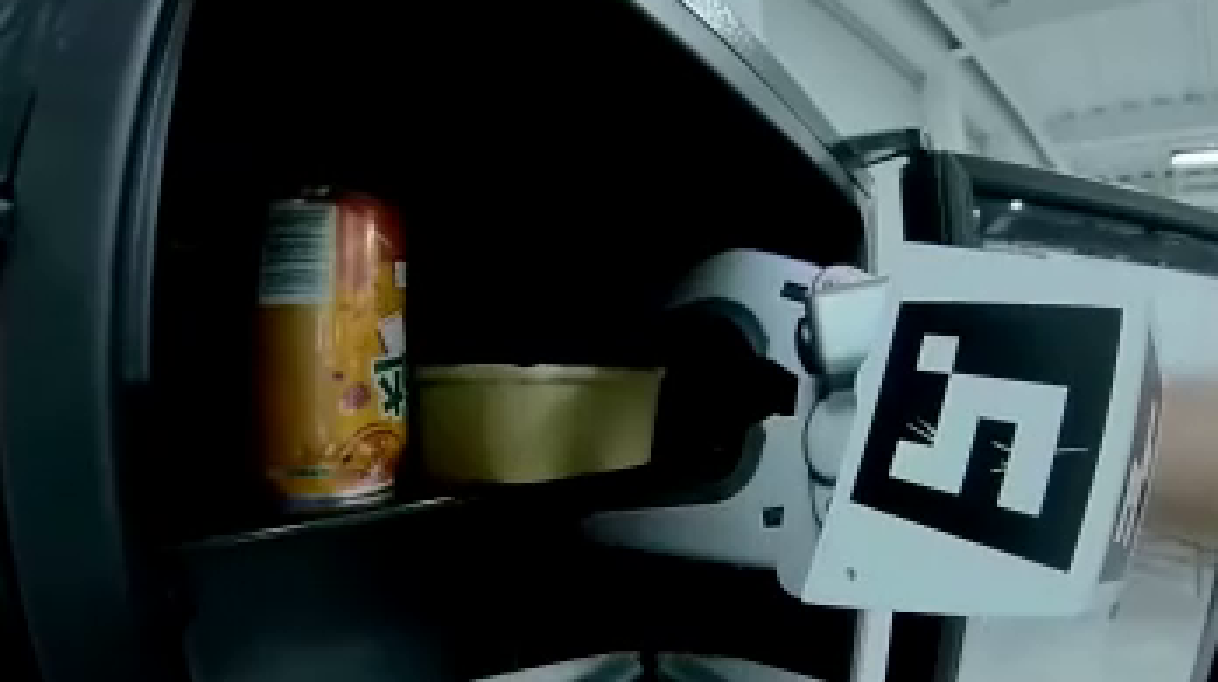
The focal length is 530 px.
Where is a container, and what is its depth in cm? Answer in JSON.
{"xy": [530, 421], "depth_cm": 19.9}
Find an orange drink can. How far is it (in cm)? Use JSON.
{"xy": [334, 344], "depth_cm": 16.2}
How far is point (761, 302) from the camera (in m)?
0.18
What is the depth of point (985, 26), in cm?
219.6
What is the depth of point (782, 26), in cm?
170.9
